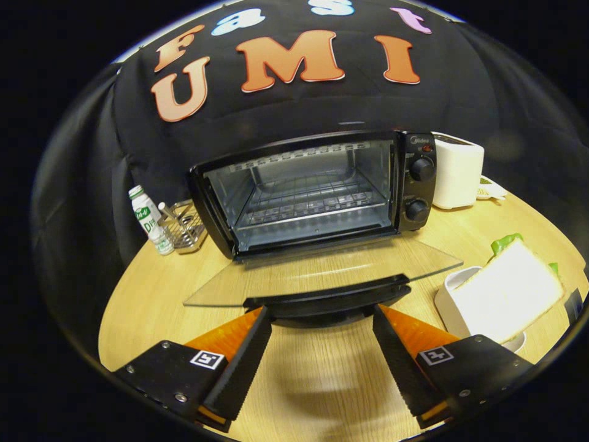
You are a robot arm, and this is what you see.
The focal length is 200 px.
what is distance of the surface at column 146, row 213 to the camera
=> 34.5 cm
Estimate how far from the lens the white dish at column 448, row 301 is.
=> 14.7 cm
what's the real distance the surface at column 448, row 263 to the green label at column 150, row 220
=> 55.9 cm
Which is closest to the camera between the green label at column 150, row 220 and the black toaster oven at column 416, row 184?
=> the black toaster oven
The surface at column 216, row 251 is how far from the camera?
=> 36.2 cm
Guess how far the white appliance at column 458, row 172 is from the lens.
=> 26.9 cm
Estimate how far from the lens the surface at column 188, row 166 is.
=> 69.4 cm
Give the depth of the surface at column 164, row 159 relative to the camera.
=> 67.5 cm
